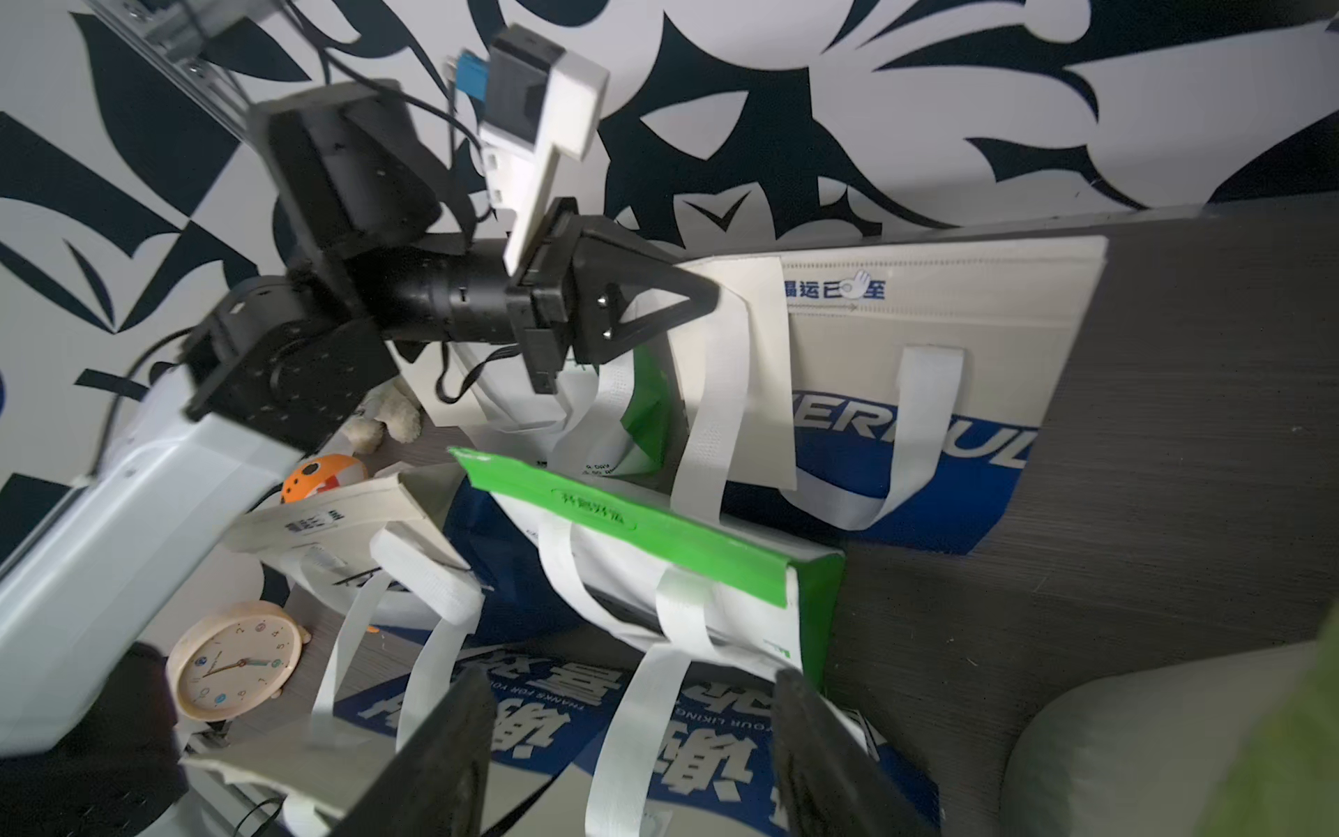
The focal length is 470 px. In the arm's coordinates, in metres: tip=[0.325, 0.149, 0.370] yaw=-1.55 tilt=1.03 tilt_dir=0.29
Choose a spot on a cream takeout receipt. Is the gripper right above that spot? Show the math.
Cream takeout receipt: pixel (768, 379)
Where the gripper would land: (827, 701)
Error right in the image ≈ 0.016 m, ignoring height (the point only appears left of the landing spot because of the viewpoint)
Error up in the image ≈ 0.149 m
Image right, in the arm's axes = (cos(yaw), sin(yaw)) = (cos(-1.55), sin(-1.55)) = (0.021, -1.000)
Image up, in the arm's axes = (-sin(yaw), cos(yaw)) = (1.000, 0.021)
Move = error right · image right + error up · image up = 0.016 · (0.021, -1.000) + 0.149 · (1.000, 0.021) = (0.149, -0.013) m
Goal = tip + move = (0.325, 0.149) + (0.149, -0.013) = (0.474, 0.136) m
Distance to move = √(0.149² + (-0.013)²) = 0.150 m
Lined up (within 0.02 m)? 0.150 ≥ 0.02, so no
